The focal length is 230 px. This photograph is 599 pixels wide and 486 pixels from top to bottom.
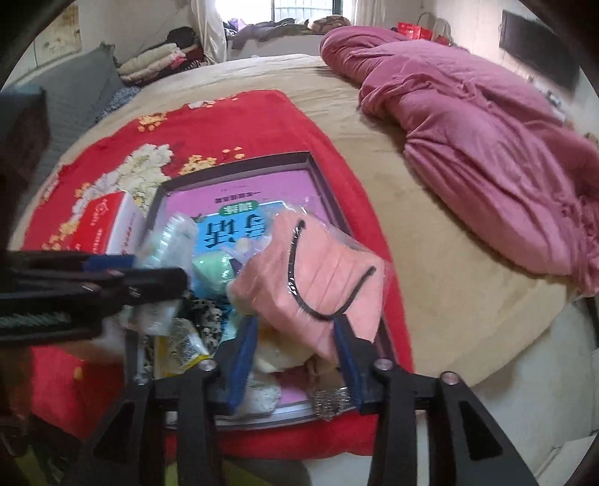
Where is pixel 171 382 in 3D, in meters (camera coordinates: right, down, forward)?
(-0.046, 0.045, 0.067)

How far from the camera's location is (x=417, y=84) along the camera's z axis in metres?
0.288

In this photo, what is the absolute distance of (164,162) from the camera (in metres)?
0.364

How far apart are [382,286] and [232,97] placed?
0.667 m

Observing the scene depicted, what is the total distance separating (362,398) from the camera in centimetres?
6.3

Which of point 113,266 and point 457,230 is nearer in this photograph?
point 113,266

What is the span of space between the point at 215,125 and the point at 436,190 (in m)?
0.461

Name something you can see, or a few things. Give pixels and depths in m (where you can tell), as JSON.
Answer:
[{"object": "beige bed", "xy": [431, 262], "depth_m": 0.237}, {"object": "pink quilt", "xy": [487, 150]}]

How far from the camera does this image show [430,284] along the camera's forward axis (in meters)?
0.223

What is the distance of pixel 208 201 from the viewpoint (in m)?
0.286

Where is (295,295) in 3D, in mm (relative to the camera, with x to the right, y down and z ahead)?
(-1, 18, 121)

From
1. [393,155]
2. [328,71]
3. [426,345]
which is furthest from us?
[328,71]

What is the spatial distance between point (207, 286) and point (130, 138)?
23.85 inches

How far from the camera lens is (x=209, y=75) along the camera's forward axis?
2.846 ft

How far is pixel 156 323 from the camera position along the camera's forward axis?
0.395 feet

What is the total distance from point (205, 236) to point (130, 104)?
4.271 feet

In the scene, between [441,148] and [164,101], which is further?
[164,101]

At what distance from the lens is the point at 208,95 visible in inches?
24.20
